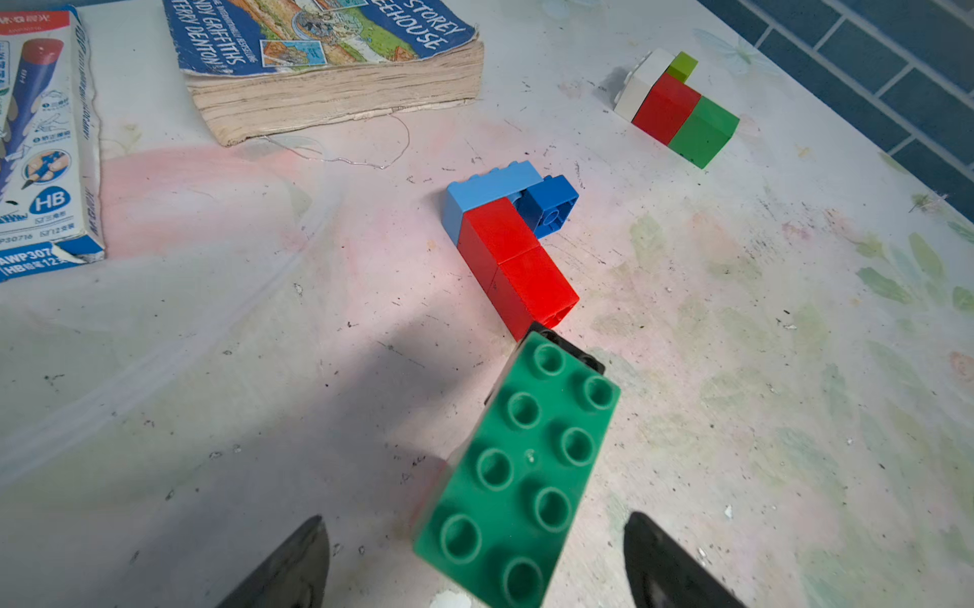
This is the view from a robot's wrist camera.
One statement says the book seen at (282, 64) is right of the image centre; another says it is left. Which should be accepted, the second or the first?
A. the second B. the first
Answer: A.
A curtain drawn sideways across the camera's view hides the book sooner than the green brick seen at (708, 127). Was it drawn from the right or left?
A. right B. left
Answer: B.
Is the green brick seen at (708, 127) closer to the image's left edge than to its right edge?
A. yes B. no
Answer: B.
